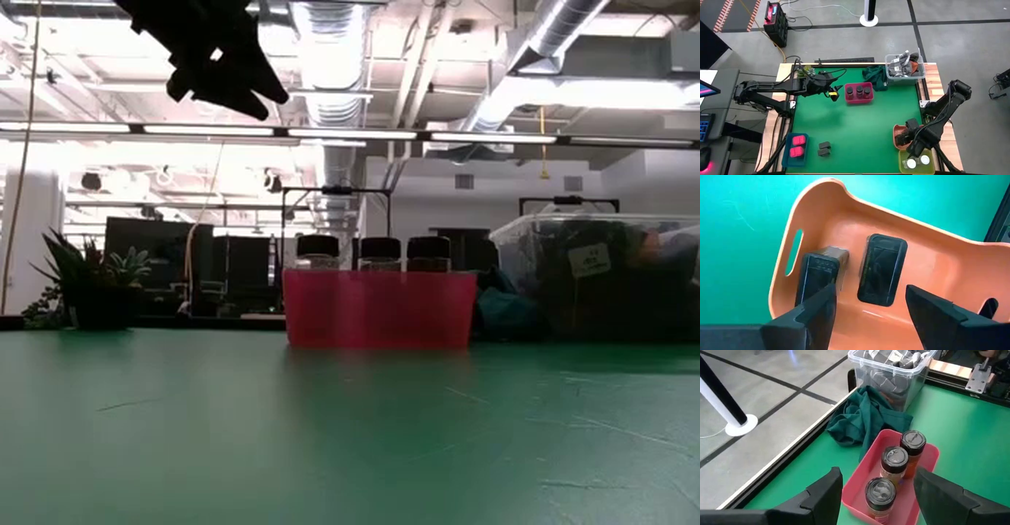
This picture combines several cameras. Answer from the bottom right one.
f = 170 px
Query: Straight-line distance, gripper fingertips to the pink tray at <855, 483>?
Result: Around 223mm to the pink tray at <855, 483>.
